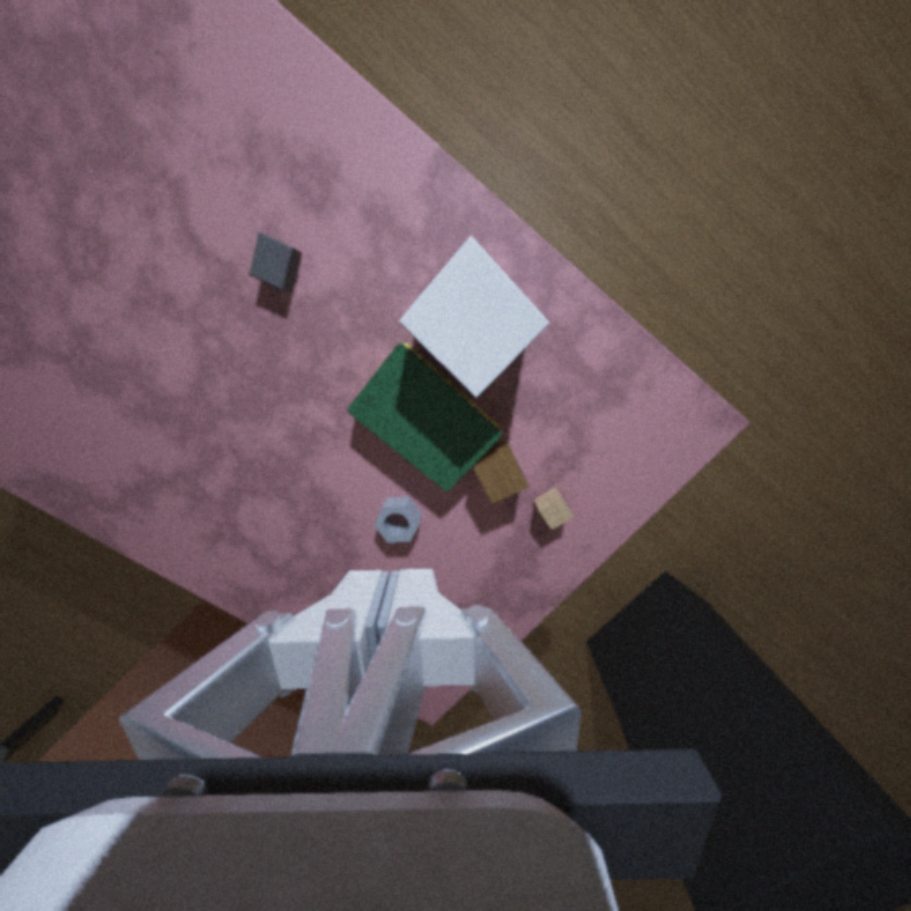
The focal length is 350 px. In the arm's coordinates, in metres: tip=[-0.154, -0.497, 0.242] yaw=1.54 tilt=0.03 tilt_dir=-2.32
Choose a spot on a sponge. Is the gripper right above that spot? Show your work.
Sponge: at (425, 417)
Where the gripper would land: (441, 424)
Gap right in the image: about -0.013 m
Gap up in the image: about 0.007 m
Image right, in the arm's axes = (cos(yaw), sin(yaw)) = (cos(1.54), sin(1.54)) = (0.031, 1.000)
Image up, in the arm's axes = (-sin(yaw), cos(yaw)) = (-1.000, 0.031)
Move = gap right * image right + gap up * image up = -0.013 * (0.031, 1.000) + 0.007 * (-1.000, 0.031) = (-0.007, -0.013) m
Target = tip + move = (-0.154, -0.497) + (-0.007, -0.013) = (-0.161, -0.510) m
Length of the move = sqrt((-0.007)^2 + (-0.013)^2) = 0.015 m
Lined up (within 0.02 m)? 0.015 < 0.02, so yes
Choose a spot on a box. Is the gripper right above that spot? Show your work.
Box: at (474, 318)
Where the gripper would land: (441, 424)
Gap right in the image: about 0.028 m
Gap up in the image: about 0.080 m
Image right, in the arm's axes = (cos(yaw), sin(yaw)) = (cos(1.54), sin(1.54)) = (0.031, 1.000)
Image up, in the arm's axes = (-sin(yaw), cos(yaw)) = (-1.000, 0.031)
Move = gap right * image right + gap up * image up = 0.028 * (0.031, 1.000) + 0.080 * (-1.000, 0.031) = (-0.079, 0.030) m
Target = tip + move = (-0.154, -0.497) + (-0.079, 0.030) = (-0.233, -0.467) m
Length of the move = sqrt((-0.079)^2 + 0.030^2) = 0.085 m
Lined up (within 0.02 m)? 0.085 >= 0.02, so no
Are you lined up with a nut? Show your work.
Nut: at (392, 527)
Where the gripper would land: (441, 424)
Gap right in the image: about -0.056 m
Gap up in the image: about -0.110 m
Image right, in the arm's axes = (cos(yaw), sin(yaw)) = (cos(1.54), sin(1.54)) = (0.031, 1.000)
Image up, in the arm's axes = (-sin(yaw), cos(yaw)) = (-1.000, 0.031)
Move = gap right * image right + gap up * image up = -0.056 * (0.031, 1.000) + (-0.110) * (-1.000, 0.031) = (0.108, -0.059) m
Target = tip + move = (-0.154, -0.497) + (0.108, -0.059) = (-0.046, -0.556) m
Length of the move = sqrt(0.108^2 + (-0.059)^2) = 0.123 m
Lined up (within 0.02 m)? 0.123 >= 0.02, so no
